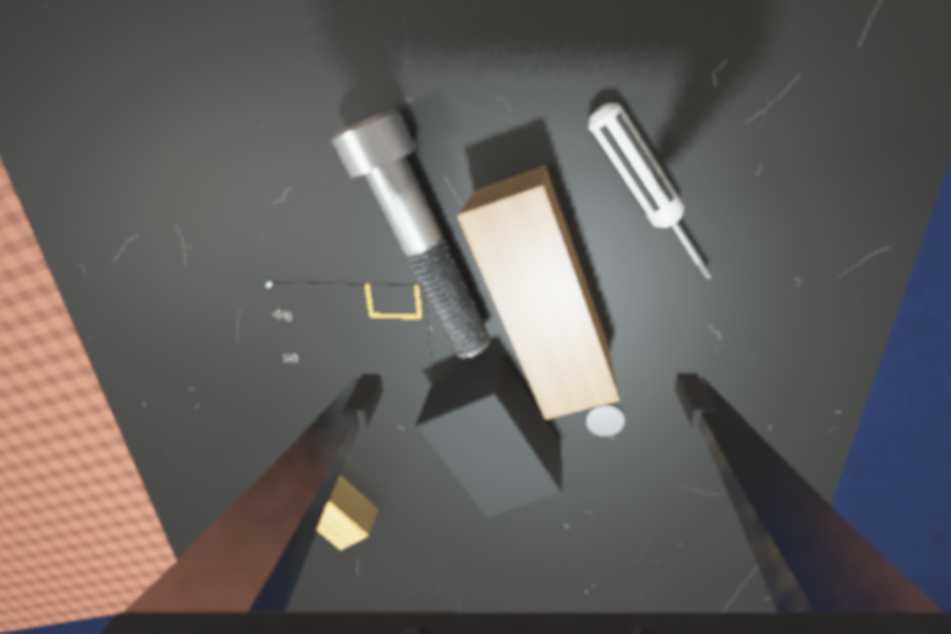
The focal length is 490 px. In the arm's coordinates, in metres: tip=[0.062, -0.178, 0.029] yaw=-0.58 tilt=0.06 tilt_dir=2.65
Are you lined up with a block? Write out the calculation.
Block: pixel (541, 292)
Going straight down, the gripper lands at: (536, 295)
Error right in the picture: about 0.002 m
Error up in the picture: about 0.001 m
Picture right, in the arm's axes = (cos(yaw), sin(yaw)) = (cos(-0.58), sin(-0.58)) = (0.836, -0.548)
Picture up, in the arm's axes = (-sin(yaw), cos(yaw)) = (0.548, 0.836)
Move = error right * picture right + error up * picture up = 0.002 * (0.836, -0.548) + 0.001 * (0.548, 0.836) = (0.002, 0.000) m
New position = tip + move = (0.062, -0.178) + (0.002, 0.000) = (0.064, -0.178) m
Distance to move = sqrt(0.002^2 + 0.000^2) = 0.002 m
Lined up (within 0.02 m)? 0.002 < 0.02, so yes
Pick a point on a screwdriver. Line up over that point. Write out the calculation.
Screwdriver: pixel (640, 173)
Going straight down, the gripper lands at: (536, 295)
Error right in the picture: about 0.044 m
Error up in the picture: about 0.047 m
Picture right, in the arm's axes = (cos(yaw), sin(yaw)) = (cos(-0.58), sin(-0.58)) = (0.836, -0.548)
Picture up, in the arm's axes = (-sin(yaw), cos(yaw)) = (0.548, 0.836)
Move = error right * picture right + error up * picture up = 0.044 * (0.836, -0.548) + 0.047 * (0.548, 0.836) = (0.063, 0.015) m
New position = tip + move = (0.062, -0.178) + (0.063, 0.015) = (0.125, -0.163) m
Distance to move = sqrt(0.063^2 + 0.015^2) = 0.065 m
Lined up before the move (within 0.02 m)? 0.065 >= 0.02, so no
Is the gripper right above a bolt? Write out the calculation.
Bolt: pixel (411, 222)
Going straight down, the gripper lands at: (536, 295)
Error right in the picture: about -0.056 m
Error up in the picture: about 0.027 m
Picture right, in the arm's axes = (cos(yaw), sin(yaw)) = (cos(-0.58), sin(-0.58)) = (0.836, -0.548)
Picture up, in the arm's axes = (-sin(yaw), cos(yaw)) = (0.548, 0.836)
Move = error right * picture right + error up * picture up = -0.056 * (0.836, -0.548) + 0.027 * (0.548, 0.836) = (-0.032, 0.053) m
New position = tip + move = (0.062, -0.178) + (-0.032, 0.053) = (0.030, -0.125) m
Distance to move = sqrt((-0.032)^2 + 0.053^2) = 0.062 m
Lined up (within 0.02 m)? 0.062 >= 0.02, so no
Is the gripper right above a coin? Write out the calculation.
Coin: pixel (605, 419)
Going straight down, the gripper lands at: (536, 295)
Error right in the picture: about 0.039 m
Error up in the picture: about -0.099 m
Picture right, in the arm's axes = (cos(yaw), sin(yaw)) = (cos(-0.58), sin(-0.58)) = (0.836, -0.548)
Picture up, in the arm's axes = (-sin(yaw), cos(yaw)) = (0.548, 0.836)
Move = error right * picture right + error up * picture up = 0.039 * (0.836, -0.548) + (-0.099) * (0.548, 0.836) = (-0.022, -0.104) m
New position = tip + move = (0.062, -0.178) + (-0.022, -0.104) = (0.040, -0.282) m
Distance to move = sqrt((-0.022)^2 + (-0.104)^2) = 0.106 m
Lined up (within 0.02 m)? 0.106 >= 0.02, so no
